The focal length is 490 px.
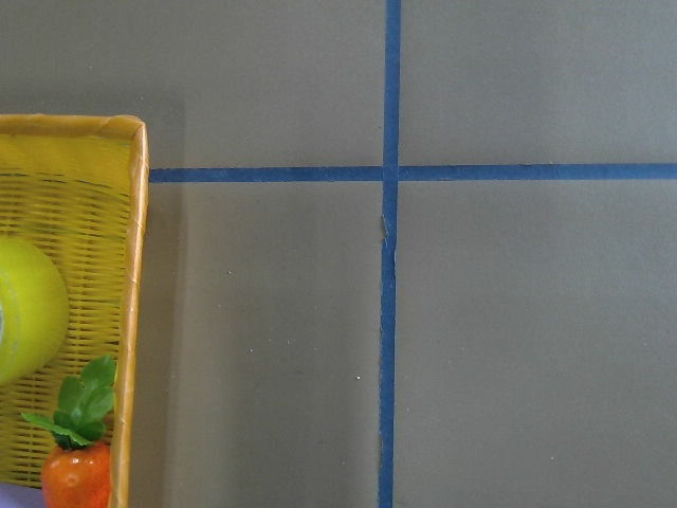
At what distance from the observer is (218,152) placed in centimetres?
35.0

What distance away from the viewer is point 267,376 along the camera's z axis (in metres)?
0.346

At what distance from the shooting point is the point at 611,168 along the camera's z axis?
0.320m

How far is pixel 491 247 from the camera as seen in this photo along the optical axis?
0.329 metres

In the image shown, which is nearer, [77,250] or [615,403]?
[615,403]

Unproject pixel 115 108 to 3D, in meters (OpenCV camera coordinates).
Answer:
(-0.165, -0.106, 0.360)

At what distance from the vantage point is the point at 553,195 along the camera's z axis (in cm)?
32.4

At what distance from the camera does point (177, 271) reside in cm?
35.2

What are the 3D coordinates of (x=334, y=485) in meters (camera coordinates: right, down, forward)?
(-0.004, 0.162, 0.341)

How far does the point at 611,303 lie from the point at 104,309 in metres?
0.352

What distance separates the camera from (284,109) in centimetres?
34.5

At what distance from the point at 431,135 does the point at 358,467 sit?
23.4 cm

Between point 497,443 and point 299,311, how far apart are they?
161mm

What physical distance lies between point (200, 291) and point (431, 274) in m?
0.164

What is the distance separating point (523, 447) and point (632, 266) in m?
0.139

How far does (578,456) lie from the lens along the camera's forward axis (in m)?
0.323

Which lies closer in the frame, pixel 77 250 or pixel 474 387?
pixel 474 387

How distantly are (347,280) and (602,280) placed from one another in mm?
168

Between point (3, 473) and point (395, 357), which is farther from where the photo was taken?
point (3, 473)

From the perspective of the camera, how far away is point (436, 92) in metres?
0.333

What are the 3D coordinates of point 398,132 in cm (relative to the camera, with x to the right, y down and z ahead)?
(4.0, -8.2, 33.6)
